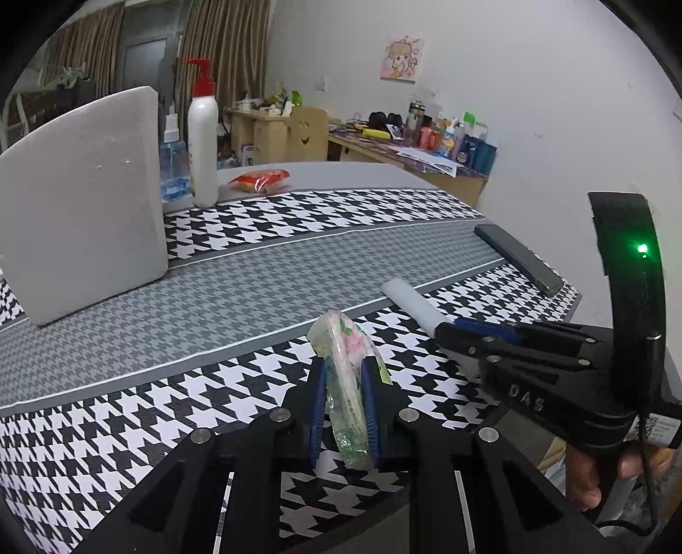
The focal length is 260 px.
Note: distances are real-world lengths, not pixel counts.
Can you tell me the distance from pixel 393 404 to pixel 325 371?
3.6 cm

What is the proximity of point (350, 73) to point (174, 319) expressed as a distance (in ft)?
6.743

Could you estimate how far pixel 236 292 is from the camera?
0.196 meters

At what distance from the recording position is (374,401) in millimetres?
88

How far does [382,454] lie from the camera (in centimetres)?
6.7

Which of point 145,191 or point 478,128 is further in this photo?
point 478,128

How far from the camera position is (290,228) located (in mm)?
280

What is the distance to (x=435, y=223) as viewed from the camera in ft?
1.193

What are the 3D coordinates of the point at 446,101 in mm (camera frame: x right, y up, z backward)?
(518, 973, -964)

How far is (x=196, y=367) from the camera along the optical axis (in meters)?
0.142

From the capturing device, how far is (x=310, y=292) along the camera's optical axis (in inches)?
8.23

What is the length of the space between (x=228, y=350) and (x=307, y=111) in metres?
1.165

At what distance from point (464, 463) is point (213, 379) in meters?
0.138

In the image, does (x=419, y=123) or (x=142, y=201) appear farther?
(x=419, y=123)

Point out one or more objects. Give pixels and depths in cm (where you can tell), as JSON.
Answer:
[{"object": "tissue pack", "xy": [347, 384], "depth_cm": 11.1}, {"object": "big foam block", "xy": [81, 205]}]

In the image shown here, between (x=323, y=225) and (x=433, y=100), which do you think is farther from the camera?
(x=433, y=100)

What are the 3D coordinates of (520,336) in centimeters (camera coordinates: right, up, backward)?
(12.1, -2.7, -14.8)

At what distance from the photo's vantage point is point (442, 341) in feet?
0.572
